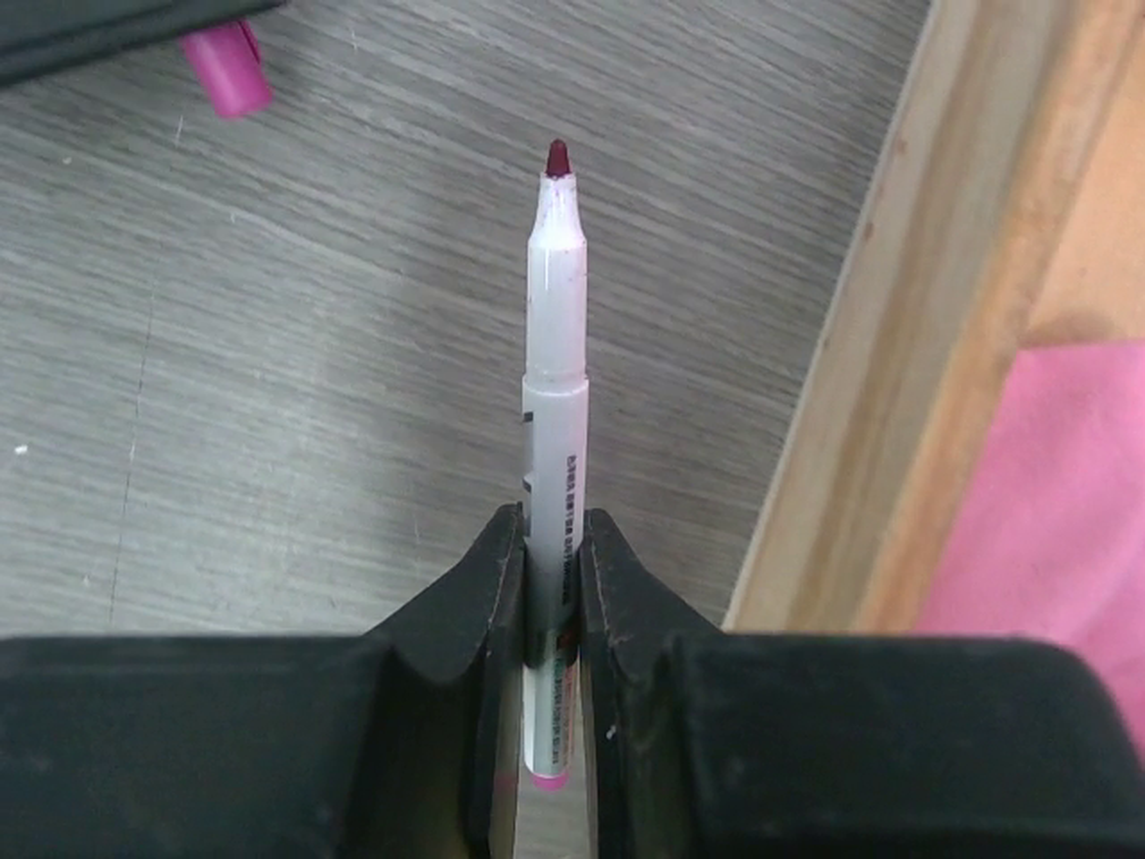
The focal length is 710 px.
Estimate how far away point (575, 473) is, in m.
0.11
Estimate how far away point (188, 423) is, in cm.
16.3
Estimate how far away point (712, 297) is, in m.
0.18
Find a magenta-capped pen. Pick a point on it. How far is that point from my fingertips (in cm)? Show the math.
Where the fingertips would meet: at (552, 522), depth ≈ 14.9 cm
Magenta-capped pen: at (224, 54), depth ≈ 12.1 cm
Forward = object depth - fingertip depth = 12.1 - 14.9 = -2.8 cm
Right of the fingertips ≈ -5.7 cm
Down from the fingertips ≈ -8.4 cm
Straight-line distance = √(forward² + right² + down²) = √((-2.8)² + (-5.7)² + (-8.4)²) = 10.5 cm
